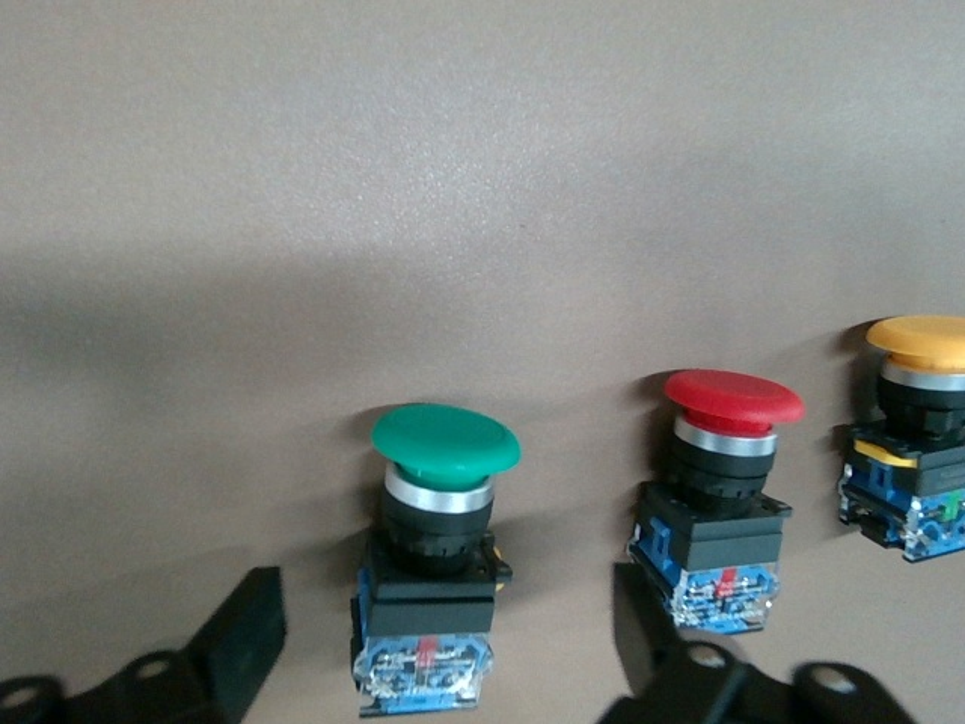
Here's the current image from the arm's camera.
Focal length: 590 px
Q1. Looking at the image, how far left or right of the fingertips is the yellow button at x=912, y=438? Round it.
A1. Right by 15 cm.

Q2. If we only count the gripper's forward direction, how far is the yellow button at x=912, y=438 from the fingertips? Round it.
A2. 3 cm.

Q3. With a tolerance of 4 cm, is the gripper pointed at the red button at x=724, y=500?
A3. No.

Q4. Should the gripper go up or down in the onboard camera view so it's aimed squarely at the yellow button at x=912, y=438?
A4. Up.

